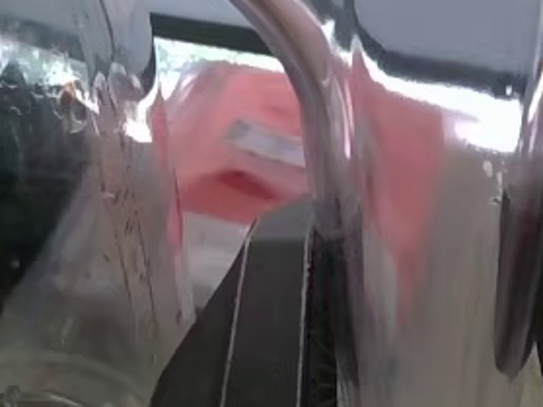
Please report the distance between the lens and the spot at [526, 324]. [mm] 85 mm
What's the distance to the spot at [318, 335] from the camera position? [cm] 6.8 cm
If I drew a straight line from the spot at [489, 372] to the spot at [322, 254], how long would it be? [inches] 1.1 in
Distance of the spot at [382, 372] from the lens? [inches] 3.5 in
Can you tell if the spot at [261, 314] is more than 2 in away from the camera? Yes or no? yes
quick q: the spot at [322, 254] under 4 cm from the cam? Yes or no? no
